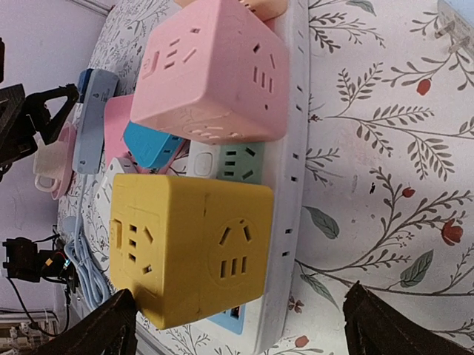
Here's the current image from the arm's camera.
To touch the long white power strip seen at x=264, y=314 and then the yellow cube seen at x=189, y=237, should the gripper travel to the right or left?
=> left
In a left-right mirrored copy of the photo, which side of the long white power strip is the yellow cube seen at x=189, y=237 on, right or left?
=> right
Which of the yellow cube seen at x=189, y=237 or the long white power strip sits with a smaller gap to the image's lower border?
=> the long white power strip
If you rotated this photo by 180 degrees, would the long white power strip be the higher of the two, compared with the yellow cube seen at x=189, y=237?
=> yes
